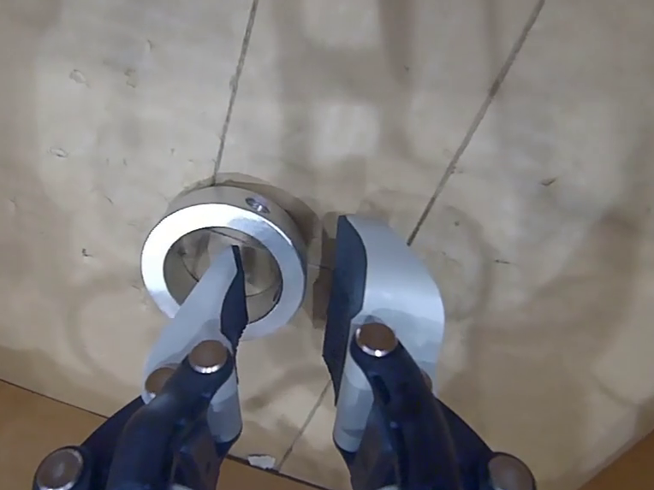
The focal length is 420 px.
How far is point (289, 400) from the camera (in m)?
0.173
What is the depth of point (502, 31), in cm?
10.0
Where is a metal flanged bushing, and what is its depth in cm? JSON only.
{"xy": [203, 221], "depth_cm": 12.5}
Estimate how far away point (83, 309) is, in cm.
16.6
